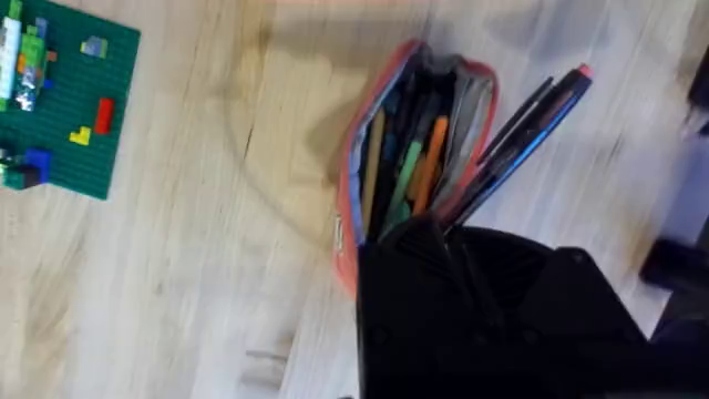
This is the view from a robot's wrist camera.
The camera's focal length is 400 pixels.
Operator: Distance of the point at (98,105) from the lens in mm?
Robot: 371 mm
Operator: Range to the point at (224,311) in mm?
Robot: 416 mm
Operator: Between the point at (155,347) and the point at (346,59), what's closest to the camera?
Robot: the point at (346,59)
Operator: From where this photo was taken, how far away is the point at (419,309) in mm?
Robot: 129 mm
